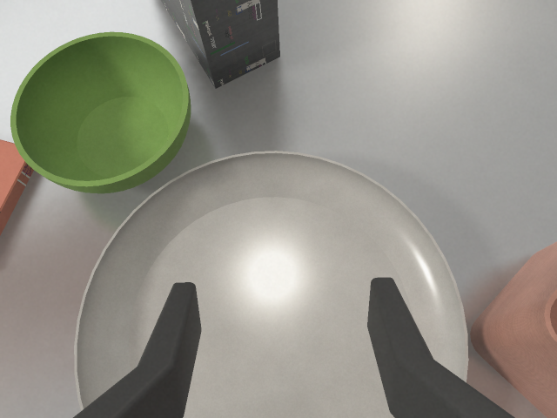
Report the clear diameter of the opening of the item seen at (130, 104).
About 93 mm.
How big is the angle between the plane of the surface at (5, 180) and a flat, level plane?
About 0°.
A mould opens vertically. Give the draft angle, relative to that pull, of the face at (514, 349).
About 0°.
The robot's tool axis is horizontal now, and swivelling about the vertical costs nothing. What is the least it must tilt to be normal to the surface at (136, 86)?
About 45°.
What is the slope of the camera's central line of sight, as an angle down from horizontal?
About 70°.
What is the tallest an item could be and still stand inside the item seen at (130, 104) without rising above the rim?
About 36 mm.
